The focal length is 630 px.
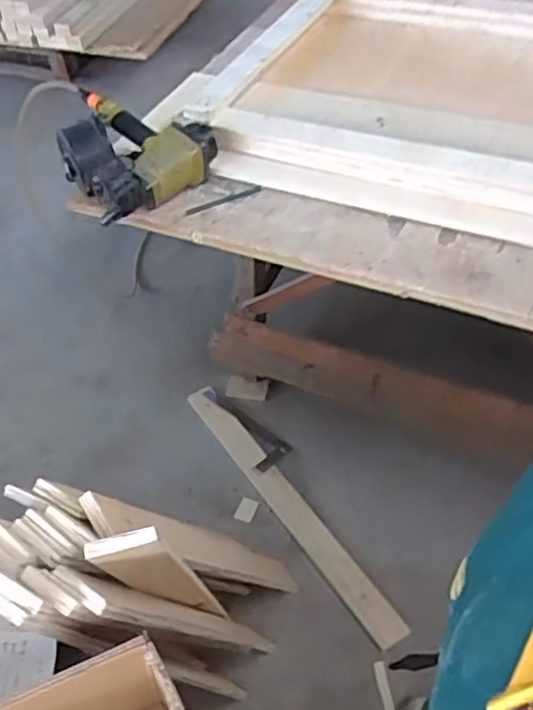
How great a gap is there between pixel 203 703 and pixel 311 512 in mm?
529

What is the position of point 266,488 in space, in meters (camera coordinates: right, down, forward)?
(-0.004, 0.340, 1.570)

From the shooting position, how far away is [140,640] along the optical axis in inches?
20.32

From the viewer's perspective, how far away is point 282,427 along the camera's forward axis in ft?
5.55

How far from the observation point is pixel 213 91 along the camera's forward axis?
1349mm

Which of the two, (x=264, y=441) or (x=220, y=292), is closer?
(x=264, y=441)

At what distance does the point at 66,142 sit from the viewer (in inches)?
49.38

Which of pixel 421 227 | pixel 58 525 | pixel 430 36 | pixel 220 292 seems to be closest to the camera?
pixel 58 525

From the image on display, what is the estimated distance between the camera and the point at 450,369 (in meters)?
1.66

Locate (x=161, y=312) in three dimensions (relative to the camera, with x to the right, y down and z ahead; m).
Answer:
(-0.349, -0.130, 2.077)

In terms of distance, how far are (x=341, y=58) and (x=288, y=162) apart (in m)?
0.37

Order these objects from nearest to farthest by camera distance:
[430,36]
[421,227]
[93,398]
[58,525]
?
[58,525], [421,227], [430,36], [93,398]

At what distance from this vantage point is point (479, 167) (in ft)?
3.83

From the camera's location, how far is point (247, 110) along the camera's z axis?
136.5cm

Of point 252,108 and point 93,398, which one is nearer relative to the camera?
point 252,108

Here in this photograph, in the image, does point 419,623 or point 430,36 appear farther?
point 430,36

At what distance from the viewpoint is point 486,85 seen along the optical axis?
145.1 cm

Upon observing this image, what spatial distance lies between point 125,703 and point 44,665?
12.4cm

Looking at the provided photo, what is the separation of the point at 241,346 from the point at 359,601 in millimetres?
687

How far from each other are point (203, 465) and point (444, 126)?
0.92m

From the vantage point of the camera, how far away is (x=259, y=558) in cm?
136.7

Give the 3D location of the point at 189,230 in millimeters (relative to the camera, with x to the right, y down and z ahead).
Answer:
(-146, -220, 1184)

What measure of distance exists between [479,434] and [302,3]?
3.459 feet
